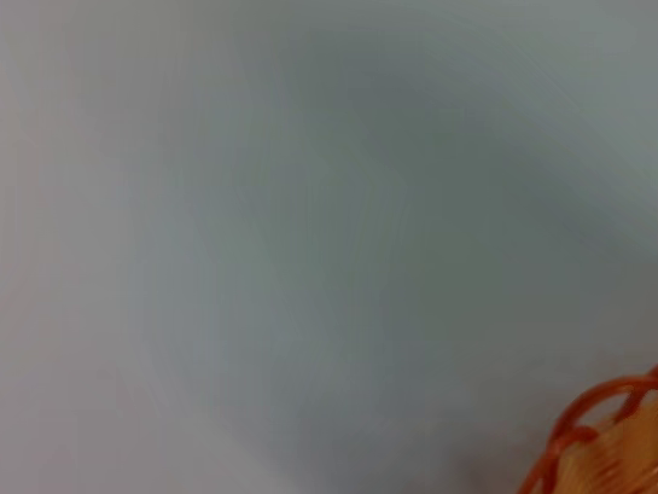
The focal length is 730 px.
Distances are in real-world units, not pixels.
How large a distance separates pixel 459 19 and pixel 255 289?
0.419ft

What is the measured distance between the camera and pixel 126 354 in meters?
0.223

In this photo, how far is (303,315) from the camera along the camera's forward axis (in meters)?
0.228

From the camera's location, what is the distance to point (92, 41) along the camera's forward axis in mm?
268

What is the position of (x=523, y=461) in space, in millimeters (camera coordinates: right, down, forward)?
(56, 62, 211)

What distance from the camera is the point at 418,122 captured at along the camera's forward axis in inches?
10.06

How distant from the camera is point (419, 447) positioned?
21.3 centimetres

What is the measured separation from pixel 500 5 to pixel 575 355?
134 mm

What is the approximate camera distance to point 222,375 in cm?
22.1

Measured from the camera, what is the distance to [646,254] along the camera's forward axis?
0.237 meters

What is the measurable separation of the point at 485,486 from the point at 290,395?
2.42 inches

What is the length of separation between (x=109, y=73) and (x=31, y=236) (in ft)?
0.215

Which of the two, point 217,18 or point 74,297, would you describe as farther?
point 217,18

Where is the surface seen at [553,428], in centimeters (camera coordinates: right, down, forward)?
(6.5, 5.3, 21.5)

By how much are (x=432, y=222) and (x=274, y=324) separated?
62 mm

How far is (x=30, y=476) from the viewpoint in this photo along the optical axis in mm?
210

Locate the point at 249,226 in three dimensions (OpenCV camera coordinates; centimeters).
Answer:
(-2.6, -0.7, 24.0)

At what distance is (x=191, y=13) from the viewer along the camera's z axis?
274mm

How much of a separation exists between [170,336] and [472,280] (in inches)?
3.76

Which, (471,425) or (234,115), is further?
(234,115)
